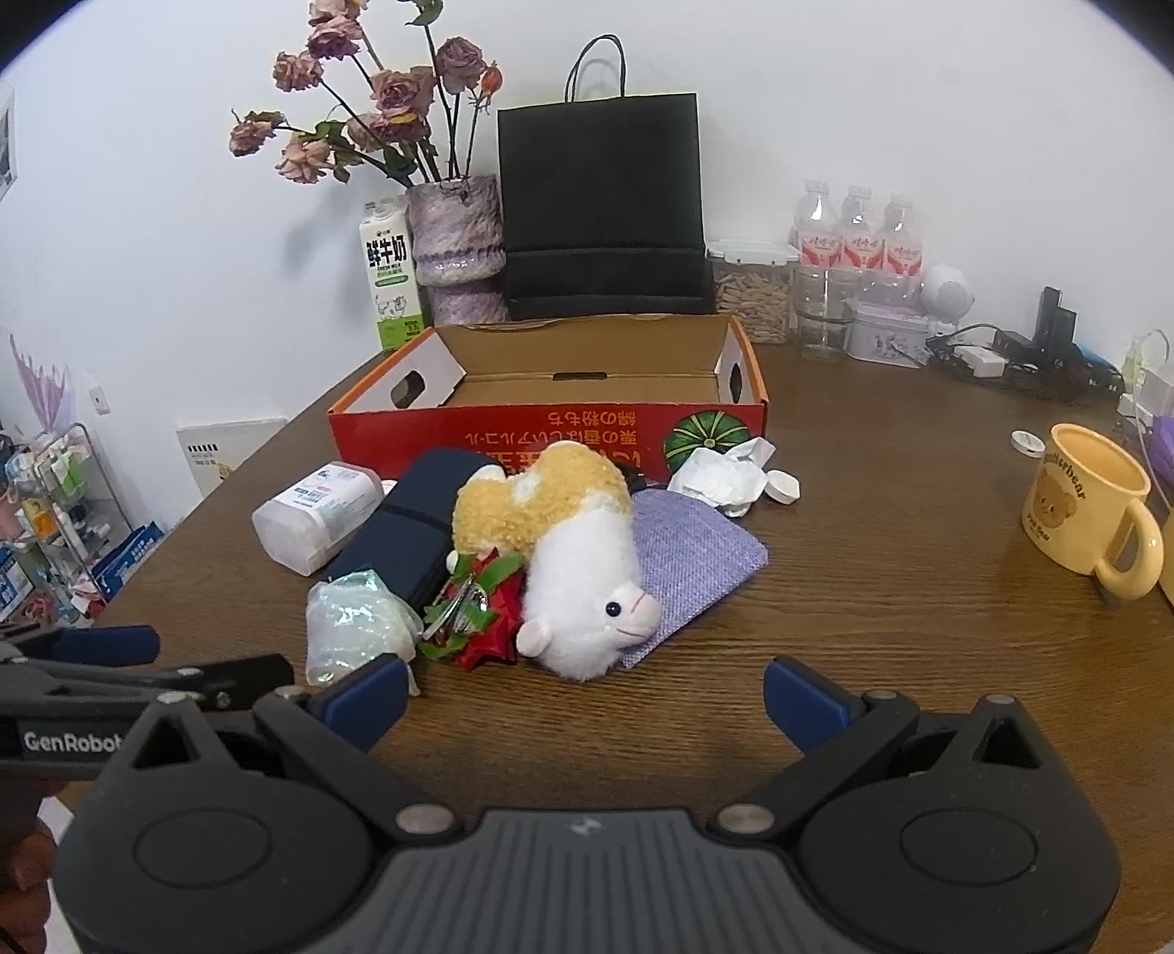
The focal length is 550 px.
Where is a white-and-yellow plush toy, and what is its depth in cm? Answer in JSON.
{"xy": [564, 514], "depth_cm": 26.1}
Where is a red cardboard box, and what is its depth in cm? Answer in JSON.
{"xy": [646, 382], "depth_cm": 55.6}
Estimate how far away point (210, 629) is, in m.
0.305
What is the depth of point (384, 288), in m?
0.700
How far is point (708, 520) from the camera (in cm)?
30.2
